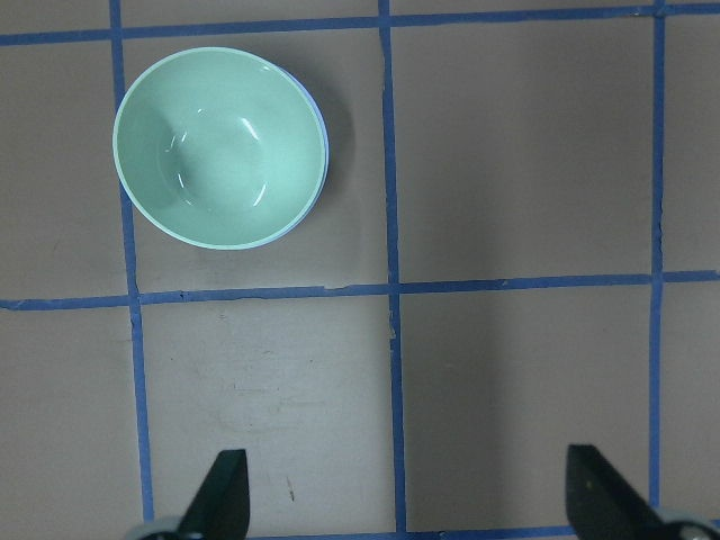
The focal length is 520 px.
Compared with the fingertips, the green bowl located at (x=221, y=135) sits off to the side by 5.5 in to the left.
Along where the gripper points, the separation between its tips and the green bowl located at (x=221, y=135) is 12.5 in.
In the gripper's frame, the green bowl located at (x=221, y=135) sits relative to its pointing line, up or down, at 5.6 in up.
